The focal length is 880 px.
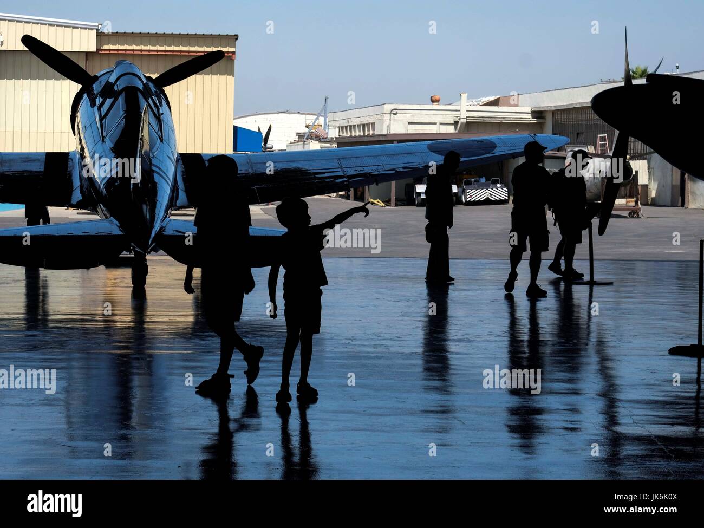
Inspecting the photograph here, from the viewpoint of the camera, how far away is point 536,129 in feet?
201

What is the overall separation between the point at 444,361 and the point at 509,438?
2.67 metres

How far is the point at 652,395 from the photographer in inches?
273

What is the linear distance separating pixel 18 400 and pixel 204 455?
6.92ft

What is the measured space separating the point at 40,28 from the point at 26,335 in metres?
34.7

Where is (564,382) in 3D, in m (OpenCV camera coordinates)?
(1.79, 1.00, 7.43)

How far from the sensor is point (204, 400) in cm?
669

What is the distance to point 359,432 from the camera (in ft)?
18.9

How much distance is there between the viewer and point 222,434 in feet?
18.7

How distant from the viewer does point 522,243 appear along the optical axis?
13281mm

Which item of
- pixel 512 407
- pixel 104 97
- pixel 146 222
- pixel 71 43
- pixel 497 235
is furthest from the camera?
pixel 71 43

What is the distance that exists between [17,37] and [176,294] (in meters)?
31.6

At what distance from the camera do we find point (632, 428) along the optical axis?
593 centimetres

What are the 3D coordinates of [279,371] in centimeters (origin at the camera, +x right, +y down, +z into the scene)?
(-64, 96, 781)

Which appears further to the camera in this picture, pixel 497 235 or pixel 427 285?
pixel 497 235

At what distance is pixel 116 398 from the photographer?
6719mm

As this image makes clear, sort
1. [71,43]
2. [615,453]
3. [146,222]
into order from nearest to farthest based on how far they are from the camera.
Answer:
1. [615,453]
2. [146,222]
3. [71,43]

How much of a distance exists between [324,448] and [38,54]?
1541cm

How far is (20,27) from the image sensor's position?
4025 centimetres

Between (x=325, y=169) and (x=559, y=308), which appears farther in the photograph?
(x=325, y=169)

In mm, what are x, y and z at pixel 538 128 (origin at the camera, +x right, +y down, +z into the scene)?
(13006, -9438, 61406)

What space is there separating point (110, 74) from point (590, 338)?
403 inches
